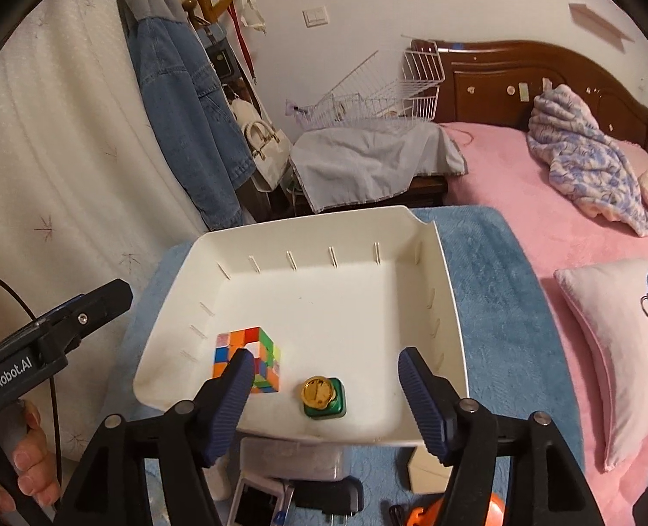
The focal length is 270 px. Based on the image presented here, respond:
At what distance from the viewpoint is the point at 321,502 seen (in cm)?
15.8

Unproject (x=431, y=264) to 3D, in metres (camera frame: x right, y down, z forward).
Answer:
(0.117, 0.000, 0.278)

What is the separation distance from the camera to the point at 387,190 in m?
0.783

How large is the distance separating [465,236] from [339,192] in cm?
51.0

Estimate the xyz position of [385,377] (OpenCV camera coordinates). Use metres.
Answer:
(0.062, 0.115, 0.250)

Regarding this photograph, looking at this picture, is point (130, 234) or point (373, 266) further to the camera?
point (130, 234)

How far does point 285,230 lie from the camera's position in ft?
1.095

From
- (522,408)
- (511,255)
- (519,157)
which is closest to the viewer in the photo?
(522,408)

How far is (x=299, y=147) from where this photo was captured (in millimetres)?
842

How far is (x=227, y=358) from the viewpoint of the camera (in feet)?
0.800

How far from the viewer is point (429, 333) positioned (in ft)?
0.883

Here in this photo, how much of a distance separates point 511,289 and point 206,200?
26.78 inches

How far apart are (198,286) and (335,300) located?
18.7 cm

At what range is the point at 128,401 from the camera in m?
0.282

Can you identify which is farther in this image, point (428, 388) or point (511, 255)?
point (511, 255)

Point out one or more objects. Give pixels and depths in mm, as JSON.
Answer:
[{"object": "gold cap", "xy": [322, 396], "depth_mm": 210}, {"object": "colourful puzzle cube", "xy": [262, 353], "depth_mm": 248}, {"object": "pink bed", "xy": [541, 202], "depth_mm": 531}, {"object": "grey box", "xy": [292, 458], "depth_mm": 166}, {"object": "black charger", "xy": [339, 497], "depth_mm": 159}]

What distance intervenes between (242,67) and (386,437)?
96.7 centimetres

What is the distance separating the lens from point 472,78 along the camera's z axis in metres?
0.751
